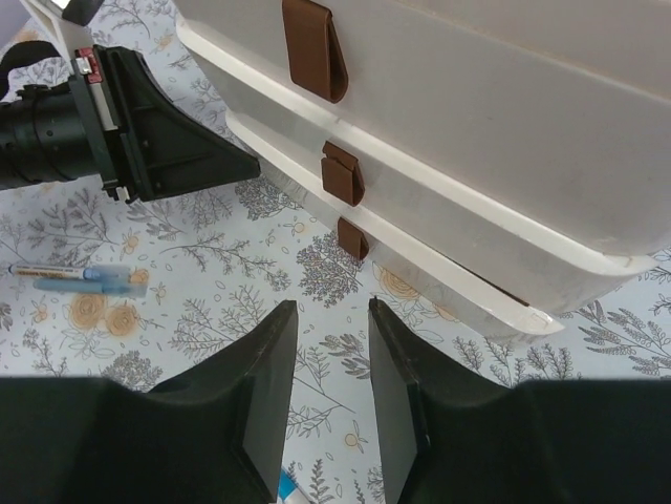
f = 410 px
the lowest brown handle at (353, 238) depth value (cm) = 29
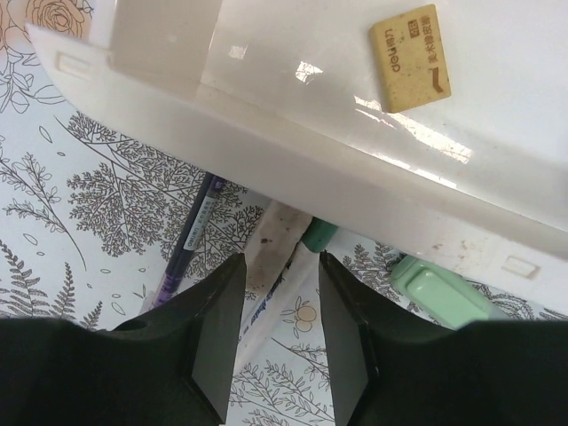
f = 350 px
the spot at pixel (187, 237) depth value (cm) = 17
